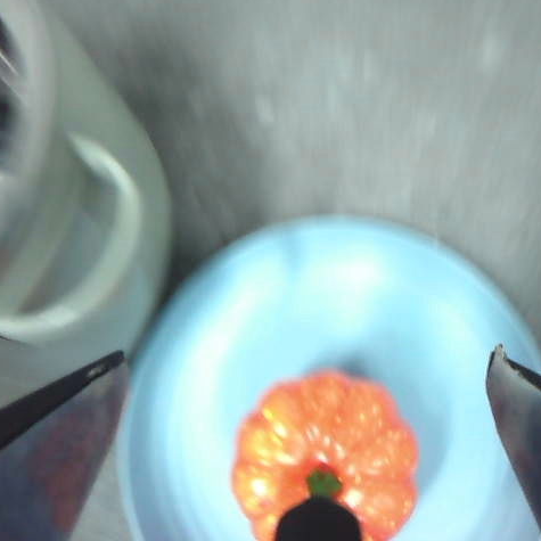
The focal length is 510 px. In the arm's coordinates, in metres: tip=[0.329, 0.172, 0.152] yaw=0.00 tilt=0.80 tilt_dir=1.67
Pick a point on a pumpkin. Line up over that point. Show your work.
Pumpkin: at (326, 451)
Spot straight below the gripper: (325, 412)
Offset right in the picture ~ 0.000 m
Offset up in the picture ~ -0.015 m
Picture right, in the arm's axes = (cos(yaw), sin(yaw)) = (cos(0.00), sin(0.00)) = (1.000, 0.000)
Picture up, in the arm's axes = (-sin(yaw), cos(yaw)) = (0.000, 1.000)
Move = offset right * picture right + offset up * picture up = 0.000 * (1.000, 0.000) + (-0.015) * (0.000, 1.000) = (0.000, -0.015) m
New position = tip + move = (0.329, 0.172) + (0.000, -0.015) = (0.329, 0.157) m
Distance to move = sqrt(0.000**2 + (-0.015)**2) = 0.015 m
Already lined up (within 0.02 m)? 0.015 < 0.02, so yes
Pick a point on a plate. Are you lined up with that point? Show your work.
Plate: at (324, 291)
Spot straight below the gripper: (325, 412)
Offset right in the picture ~ -0.004 m
Offset up in the picture ~ 0.072 m
Picture right, in the arm's axes = (cos(yaw), sin(yaw)) = (cos(0.00), sin(0.00)) = (1.000, 0.000)
Picture up, in the arm's axes = (-sin(yaw), cos(yaw)) = (0.000, 1.000)
Move = offset right * picture right + offset up * picture up = -0.004 * (1.000, 0.000) + 0.072 * (0.000, 1.000) = (-0.004, 0.072) m
New position = tip + move = (0.329, 0.172) + (-0.004, 0.072) = (0.325, 0.244) m
Distance to move = sqrt((-0.004)**2 + 0.072**2) = 0.072 m
Lined up (within 0.02 m)? 0.072 >= 0.02, so no
